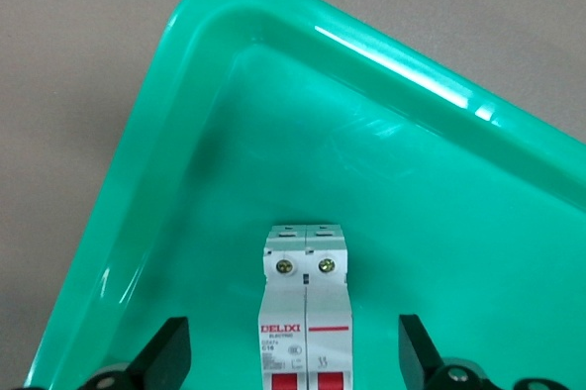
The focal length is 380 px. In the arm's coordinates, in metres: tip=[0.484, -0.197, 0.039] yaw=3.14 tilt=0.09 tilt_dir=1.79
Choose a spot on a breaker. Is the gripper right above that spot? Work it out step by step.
Breaker: at (307, 328)
Going straight down, the gripper lands at: (293, 325)
Gap right in the picture ≈ 0.006 m
Gap up in the picture ≈ 0.010 m
Picture right, in the arm's axes = (cos(yaw), sin(yaw)) = (cos(3.14), sin(3.14)) = (-1.000, 0.002)
Picture up, in the arm's axes = (-sin(yaw), cos(yaw)) = (-0.002, -1.000)
Move = gap right · picture right + gap up · picture up = 0.006 · (-1.000, 0.002) + 0.010 · (-0.002, -1.000) = (-0.006, -0.010) m
Target = tip + move = (0.484, -0.197) + (-0.006, -0.010) = (0.478, -0.207) m
Length of the move = √((-0.006)² + (-0.010)²) = 0.012 m
Lined up (within 0.02 m)? 0.012 < 0.02, so yes
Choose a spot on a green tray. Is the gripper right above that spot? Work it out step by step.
Green tray: at (148, 145)
Going straight down, the gripper lands at: (293, 325)
Gap right in the picture ≈ -0.060 m
Gap up in the picture ≈ 0.077 m
Picture right, in the arm's axes = (cos(yaw), sin(yaw)) = (cos(3.14), sin(3.14)) = (-1.000, 0.002)
Picture up, in the arm's axes = (-sin(yaw), cos(yaw)) = (-0.002, -1.000)
Move = gap right · picture right + gap up · picture up = -0.060 · (-1.000, 0.002) + 0.077 · (-0.002, -1.000) = (0.060, -0.077) m
Target = tip + move = (0.484, -0.197) + (0.060, -0.077) = (0.544, -0.274) m
Length of the move = √(0.060² + (-0.077)²) = 0.098 m
Lined up (within 0.02 m)? 0.098 ≥ 0.02, so no
